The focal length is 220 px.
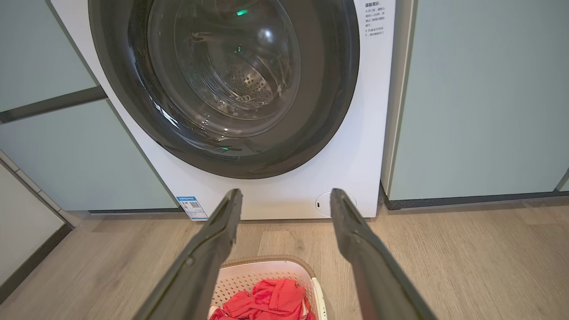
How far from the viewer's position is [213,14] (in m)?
0.384

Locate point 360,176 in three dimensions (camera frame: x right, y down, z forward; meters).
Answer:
(0.190, 0.044, 0.535)

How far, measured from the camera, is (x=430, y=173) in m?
0.523

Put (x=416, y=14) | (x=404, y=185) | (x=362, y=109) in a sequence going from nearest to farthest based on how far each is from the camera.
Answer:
(x=416, y=14) → (x=362, y=109) → (x=404, y=185)

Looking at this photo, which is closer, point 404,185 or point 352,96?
point 352,96

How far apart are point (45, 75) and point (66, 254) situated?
671 millimetres

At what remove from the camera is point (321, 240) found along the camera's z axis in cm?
62.4

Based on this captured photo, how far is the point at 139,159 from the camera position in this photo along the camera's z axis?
606 millimetres

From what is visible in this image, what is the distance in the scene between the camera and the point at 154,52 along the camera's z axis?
1.371 feet

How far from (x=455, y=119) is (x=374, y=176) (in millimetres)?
202

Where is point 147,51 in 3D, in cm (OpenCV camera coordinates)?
(-26.0, -20.6, 41.4)

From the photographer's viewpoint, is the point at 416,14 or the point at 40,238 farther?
the point at 40,238

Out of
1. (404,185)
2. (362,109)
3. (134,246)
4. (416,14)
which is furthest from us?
(134,246)

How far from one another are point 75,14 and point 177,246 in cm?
64.7

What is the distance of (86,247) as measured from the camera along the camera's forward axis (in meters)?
0.780

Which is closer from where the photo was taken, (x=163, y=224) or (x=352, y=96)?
(x=352, y=96)

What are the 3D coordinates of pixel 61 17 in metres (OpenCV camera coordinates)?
(-0.420, -0.269, 0.387)

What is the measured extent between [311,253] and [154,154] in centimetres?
49.6

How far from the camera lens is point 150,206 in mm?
749

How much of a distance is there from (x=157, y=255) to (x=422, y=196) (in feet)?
2.656

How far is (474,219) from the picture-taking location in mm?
589

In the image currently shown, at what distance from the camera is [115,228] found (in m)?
0.835

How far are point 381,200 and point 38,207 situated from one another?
1.241m
